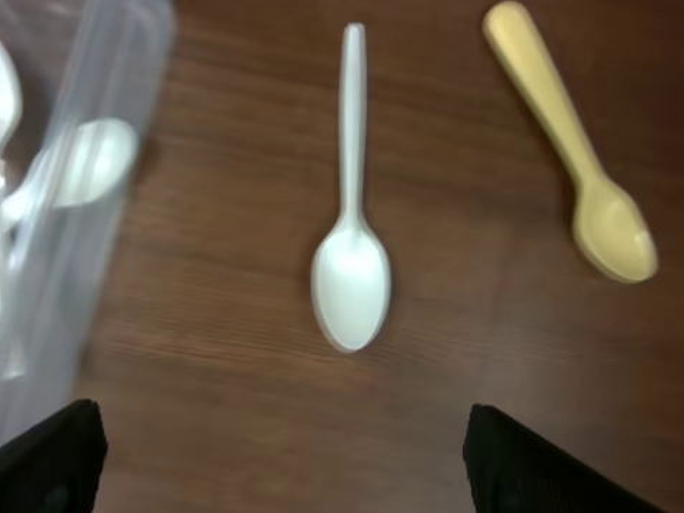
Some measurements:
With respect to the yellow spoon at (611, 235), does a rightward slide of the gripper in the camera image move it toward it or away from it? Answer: Toward it.
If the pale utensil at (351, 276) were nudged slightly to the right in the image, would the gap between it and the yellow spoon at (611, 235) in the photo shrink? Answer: Yes.
